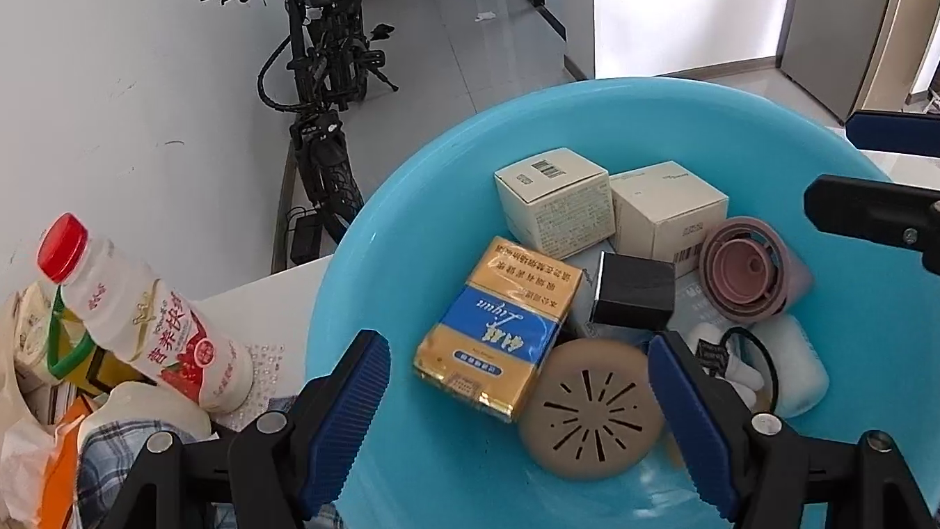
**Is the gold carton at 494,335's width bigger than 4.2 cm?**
yes

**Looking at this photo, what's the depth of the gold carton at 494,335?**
0.199 m

